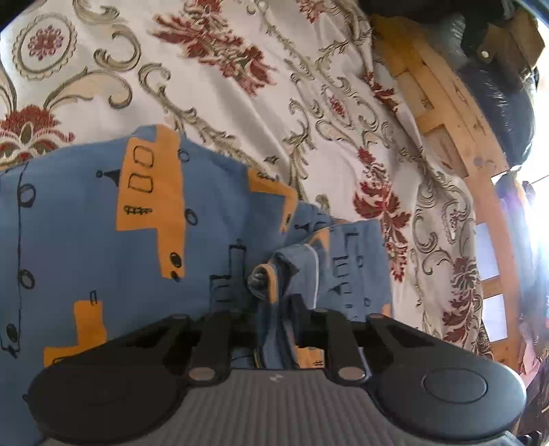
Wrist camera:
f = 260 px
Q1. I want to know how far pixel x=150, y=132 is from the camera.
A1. 13.1 centimetres or so.

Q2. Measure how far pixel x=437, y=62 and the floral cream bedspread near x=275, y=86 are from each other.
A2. It comes to 54.6 centimetres.

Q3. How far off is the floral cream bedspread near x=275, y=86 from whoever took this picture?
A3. The floral cream bedspread near x=275, y=86 sits about 27.2 centimetres away.

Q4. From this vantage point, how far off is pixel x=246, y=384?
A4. I'd estimate 6.0 centimetres.

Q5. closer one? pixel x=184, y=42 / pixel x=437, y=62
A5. Pixel x=184, y=42 is closest.

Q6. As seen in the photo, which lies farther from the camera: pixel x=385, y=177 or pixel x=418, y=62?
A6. Pixel x=418, y=62 is deeper.

